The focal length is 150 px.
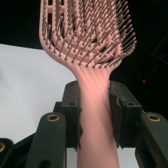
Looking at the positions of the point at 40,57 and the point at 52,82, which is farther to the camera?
the point at 40,57

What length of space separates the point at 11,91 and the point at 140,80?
189.3 centimetres

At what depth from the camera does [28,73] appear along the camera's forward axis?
0.390m

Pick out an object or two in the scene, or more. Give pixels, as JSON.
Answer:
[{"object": "handle", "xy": [94, 115]}]

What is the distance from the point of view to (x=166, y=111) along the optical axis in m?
1.628

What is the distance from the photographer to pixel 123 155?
287 mm

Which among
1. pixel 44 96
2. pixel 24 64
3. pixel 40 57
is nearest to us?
pixel 44 96

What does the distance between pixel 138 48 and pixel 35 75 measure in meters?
0.999

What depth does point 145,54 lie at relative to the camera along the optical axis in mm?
1154

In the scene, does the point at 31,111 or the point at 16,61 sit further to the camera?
the point at 16,61

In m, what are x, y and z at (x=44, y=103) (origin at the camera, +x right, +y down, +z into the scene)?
(-0.084, 0.041, 0.322)

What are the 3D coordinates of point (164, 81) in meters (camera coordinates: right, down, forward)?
(0.890, -0.027, 1.685)

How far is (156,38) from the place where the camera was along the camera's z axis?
1.644 meters

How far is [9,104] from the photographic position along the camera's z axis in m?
0.279

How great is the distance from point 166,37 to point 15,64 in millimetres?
1746

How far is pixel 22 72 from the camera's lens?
0.383 meters

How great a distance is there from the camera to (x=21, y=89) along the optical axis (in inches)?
12.84

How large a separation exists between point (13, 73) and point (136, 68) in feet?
4.902
